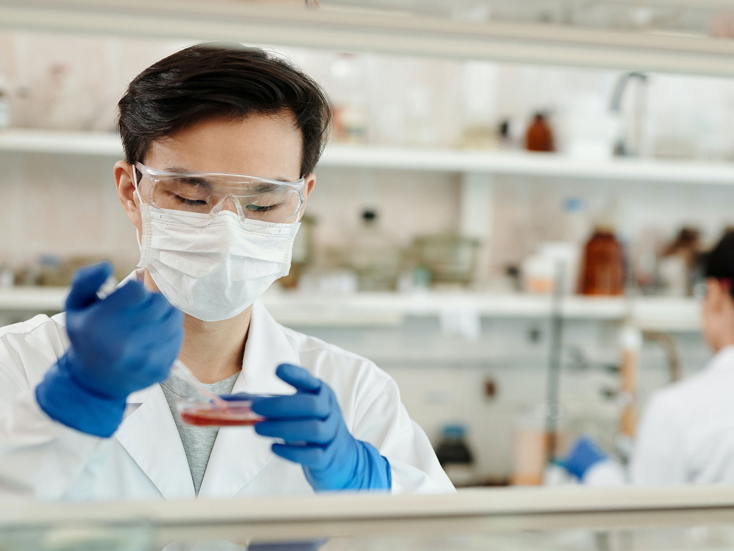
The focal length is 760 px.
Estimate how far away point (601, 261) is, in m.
2.81
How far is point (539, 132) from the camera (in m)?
2.77
